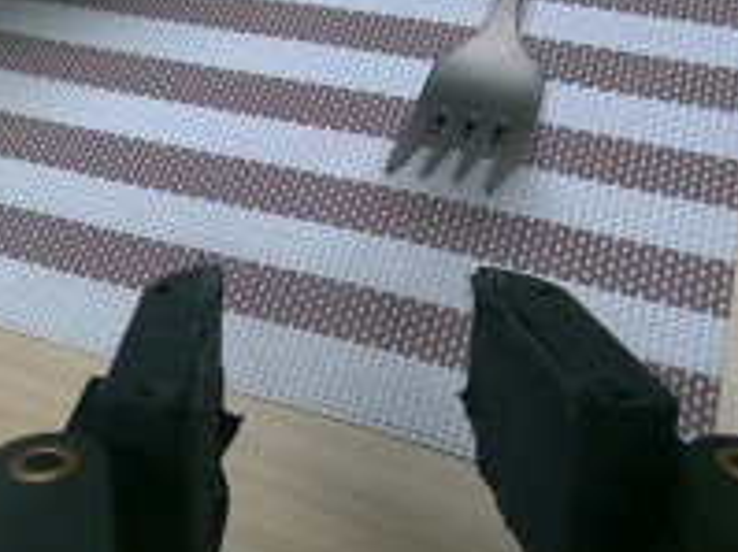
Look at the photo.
> Which has the larger depth value, the fork seen at (502, 38) or pixel (194, 301)? Tell me briefly.
The fork seen at (502, 38), I'd say.
> In this picture, how far from the camera is pixel (298, 446)? Tell me briefly.
Somewhere near 137 mm.
> Please report the distance between the lens and pixel (439, 424). Answer in a sentence.
It's about 138 mm away.
> How far off is pixel (142, 79) from whoever took this picture? Tell me briefly.
Close to 177 mm.
> How far into the scene is pixel (16, 227), counting from the camera? Tell me briefly.
Looks like 159 mm.
> Estimate how far from the lens pixel (369, 50) is. Tell me briefly.
Roughly 178 mm.
